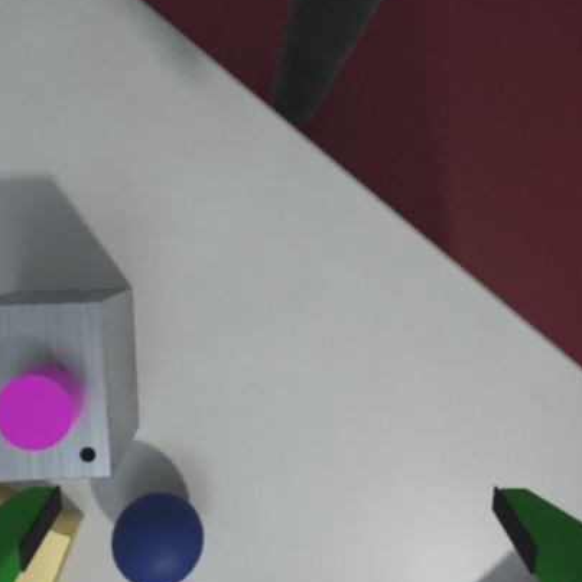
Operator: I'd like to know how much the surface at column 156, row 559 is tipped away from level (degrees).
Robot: about 7 degrees
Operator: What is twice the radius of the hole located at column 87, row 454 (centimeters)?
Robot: about 0.6 cm
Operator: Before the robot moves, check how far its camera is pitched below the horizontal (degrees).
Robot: about 83 degrees
